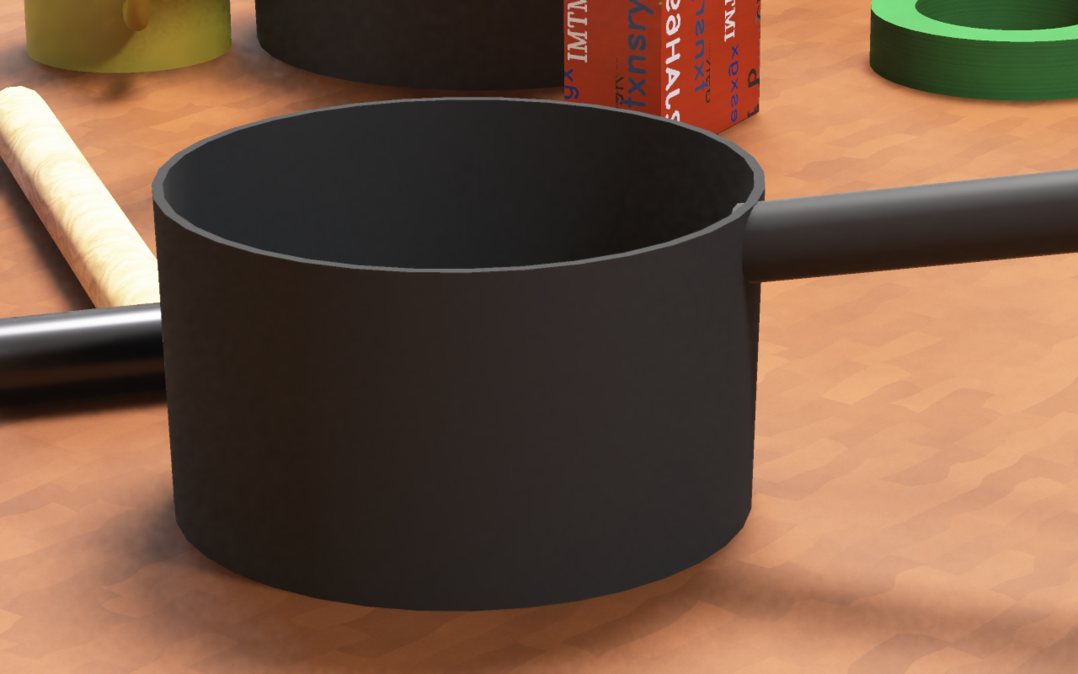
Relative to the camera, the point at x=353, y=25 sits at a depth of 146 centimetres.
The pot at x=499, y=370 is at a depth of 93 centimetres.
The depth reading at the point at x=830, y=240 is 97 centimetres.
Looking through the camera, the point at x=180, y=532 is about 101 centimetres away.
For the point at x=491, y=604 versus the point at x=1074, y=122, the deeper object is the point at x=1074, y=122.
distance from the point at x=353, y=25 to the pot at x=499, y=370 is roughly 55 centimetres
